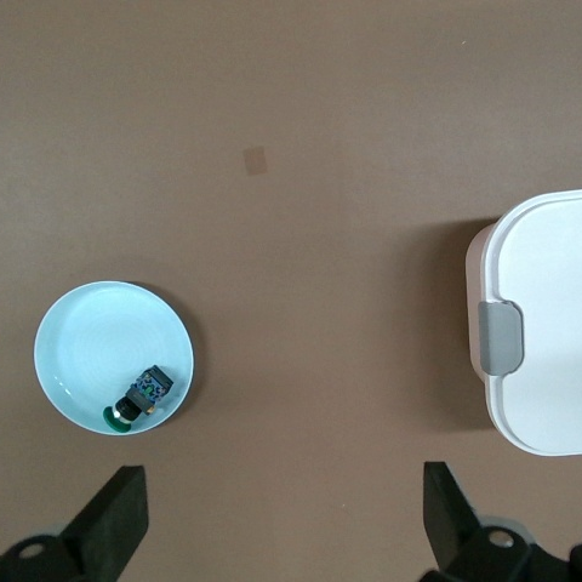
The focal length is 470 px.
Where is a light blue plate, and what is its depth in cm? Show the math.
Position in the image: (110, 330)
Edges: (34, 358), (192, 358)
Size in pixels = 192 − 34 = 158 px
Actual size ≈ 18.6 cm
Depth = focal length × actual size / size in pixels = 470 × 18.6 / 158 = 55.3 cm
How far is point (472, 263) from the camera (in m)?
0.481
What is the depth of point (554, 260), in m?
0.394
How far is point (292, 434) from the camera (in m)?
0.578
